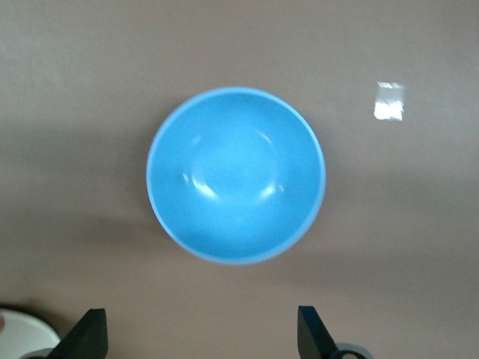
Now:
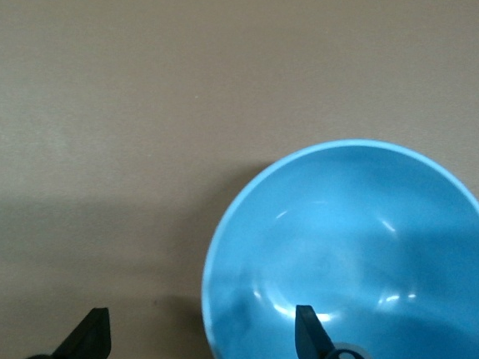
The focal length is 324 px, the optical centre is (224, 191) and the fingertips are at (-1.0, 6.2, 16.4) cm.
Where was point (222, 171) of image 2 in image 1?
[167, 102]
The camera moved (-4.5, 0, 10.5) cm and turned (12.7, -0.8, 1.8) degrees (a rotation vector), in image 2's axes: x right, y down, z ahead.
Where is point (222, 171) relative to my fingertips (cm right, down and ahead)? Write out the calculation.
Match in image 1: (167, 102)
Lens distortion: small
Corrected for the turn = (167, 102) rotated by (-12.7, 0.8, -1.8) degrees = (172, 178)
Shift in x = 172 - 222 = -50 px
Pixels from centre = 172 - 224 = -52 px
Depth = (focal length · move right - pixels from centre · move ahead) / shift = (324 · (-4.5) - (-52) · 10.5) / (-50) = (-1458 - (-546)) / (-50) = -912 / (-50) = 18.2 cm
Right of the camera = (x - centre x) · depth / focal length = (222 - 224) · 18.2 / 324 = -0.1 cm
Down from the camera = (y - centre y) · depth / focal length = (171 - 191) · 18.2 / 324 = -1.1 cm
Offset = (right, down, depth) - fingertips = (-0.1, -1.1, 18.2) - (-1.0, 6.2, 16.4) = (0.9, -7.3, 1.8) cm
Would closing now pinch that exact spot? no
